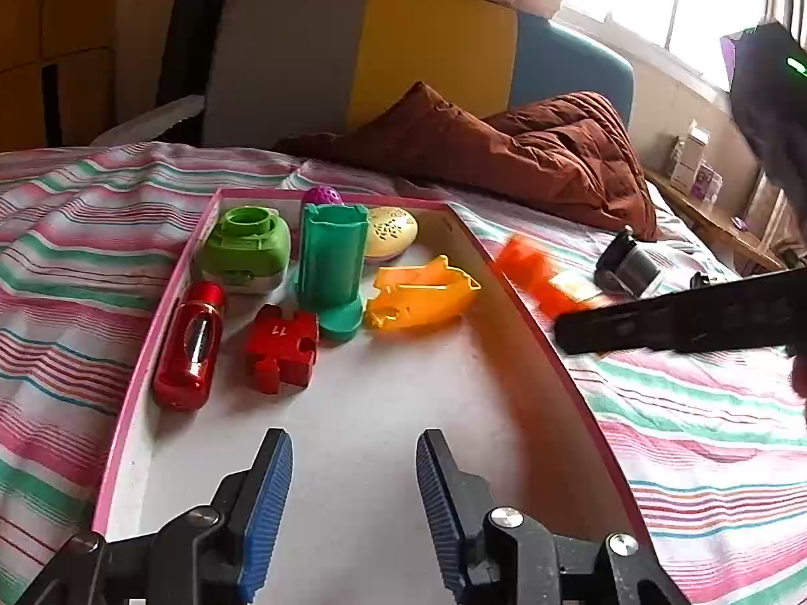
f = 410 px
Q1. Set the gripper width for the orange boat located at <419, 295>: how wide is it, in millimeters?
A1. roughly 38 millimeters

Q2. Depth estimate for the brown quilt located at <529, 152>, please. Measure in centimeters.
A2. roughly 41.7 centimeters

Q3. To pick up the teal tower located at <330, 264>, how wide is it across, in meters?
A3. roughly 0.035 meters

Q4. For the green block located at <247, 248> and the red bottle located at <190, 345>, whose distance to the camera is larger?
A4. the green block

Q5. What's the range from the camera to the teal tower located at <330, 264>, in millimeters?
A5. roughly 211 millimeters

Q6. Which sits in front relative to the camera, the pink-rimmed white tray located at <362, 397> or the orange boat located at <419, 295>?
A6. the pink-rimmed white tray

